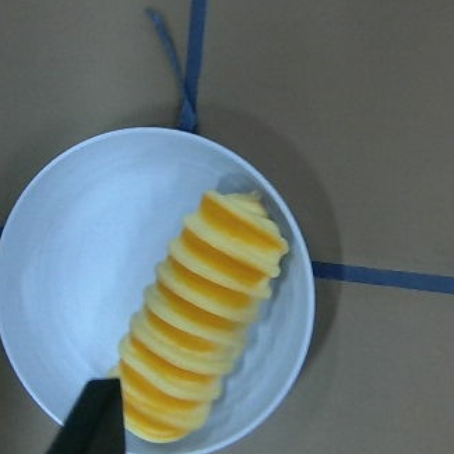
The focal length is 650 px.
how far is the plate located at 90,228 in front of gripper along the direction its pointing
26 cm
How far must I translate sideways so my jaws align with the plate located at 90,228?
Left: 13 cm
